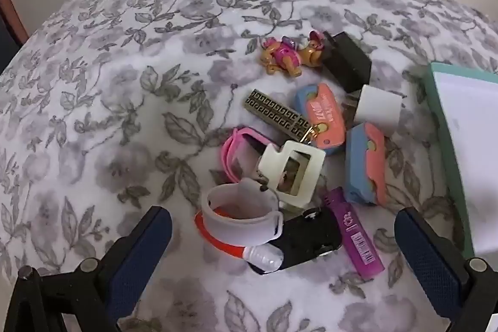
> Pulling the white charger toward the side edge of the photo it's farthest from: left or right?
left
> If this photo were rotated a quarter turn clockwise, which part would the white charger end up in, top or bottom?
bottom
